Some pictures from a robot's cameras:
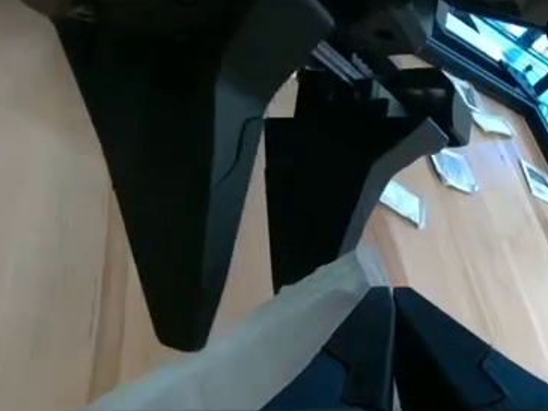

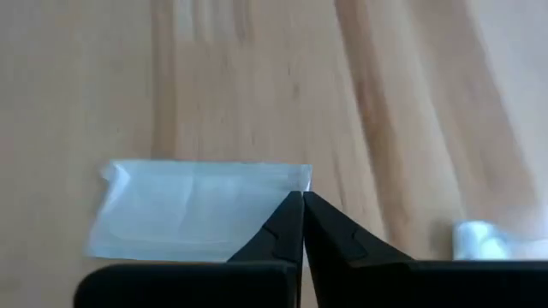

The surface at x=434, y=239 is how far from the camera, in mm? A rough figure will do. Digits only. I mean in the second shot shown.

130

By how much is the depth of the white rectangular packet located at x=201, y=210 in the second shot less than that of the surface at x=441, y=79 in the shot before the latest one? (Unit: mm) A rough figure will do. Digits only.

48

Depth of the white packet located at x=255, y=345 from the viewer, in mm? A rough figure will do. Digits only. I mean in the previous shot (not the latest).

115

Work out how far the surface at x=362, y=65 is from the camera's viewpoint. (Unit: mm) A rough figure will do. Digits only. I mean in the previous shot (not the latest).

150

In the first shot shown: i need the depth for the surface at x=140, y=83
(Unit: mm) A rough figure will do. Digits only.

107

